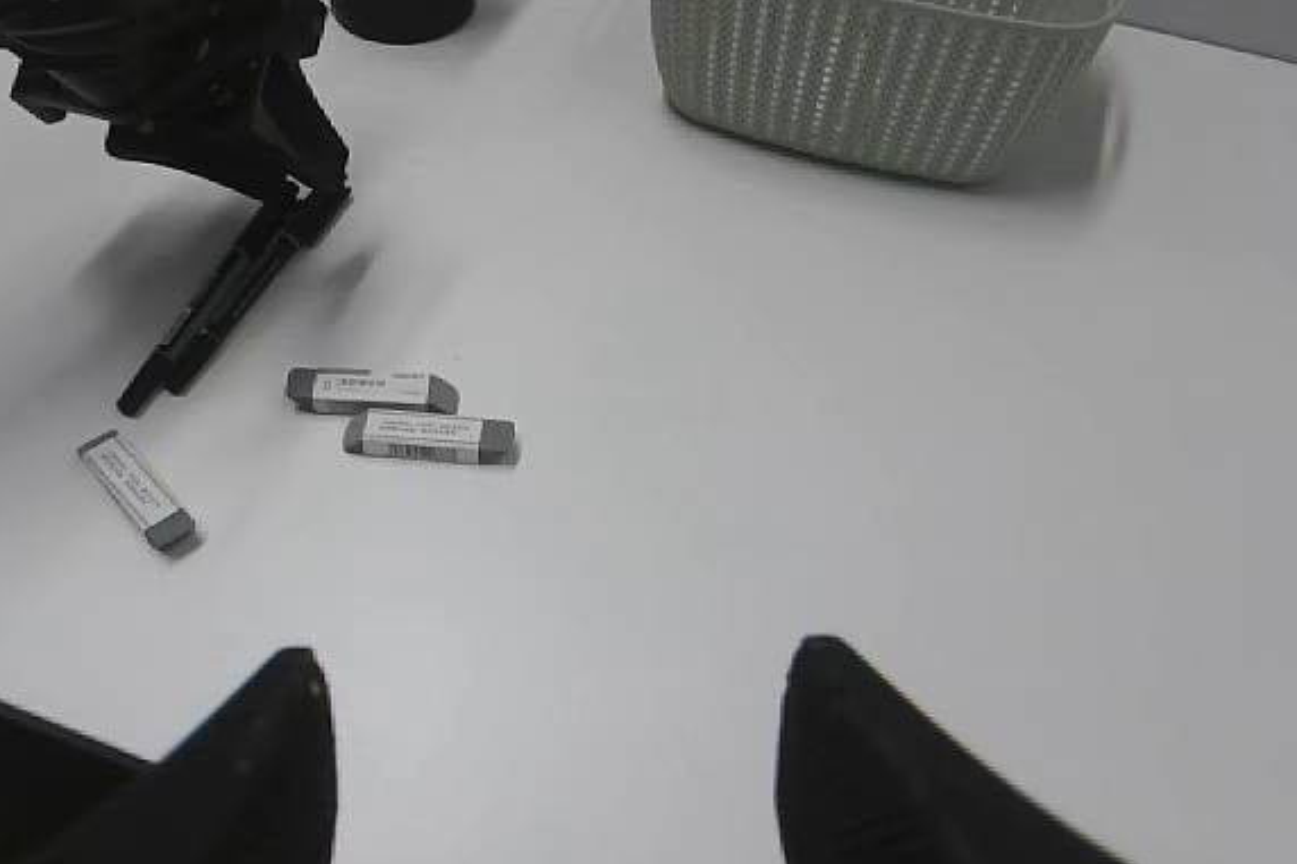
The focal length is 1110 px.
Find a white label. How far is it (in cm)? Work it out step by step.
Position in the image: (427, 438)
Edge pixels: (363, 434), (479, 442)
Size in the image = sqrt((479 - 363)^2 + (442 - 434)^2) = 116 px
True size ≈ 4.2 cm
Depth = focal length * true size / size in the image = 1110 * 4.2 / 116 = 40.2 cm
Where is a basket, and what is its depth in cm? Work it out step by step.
Position in the image: (917, 87)
Edge pixels: (665, 90), (1064, 90)
Size in the image = 1064 - 665 = 399 px
True size ≈ 17.3 cm
Depth = focal length * true size / size in the image = 1110 * 17.3 / 399 = 48.1 cm
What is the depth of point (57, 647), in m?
0.363
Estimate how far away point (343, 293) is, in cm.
45.9
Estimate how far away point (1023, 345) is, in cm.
45.7
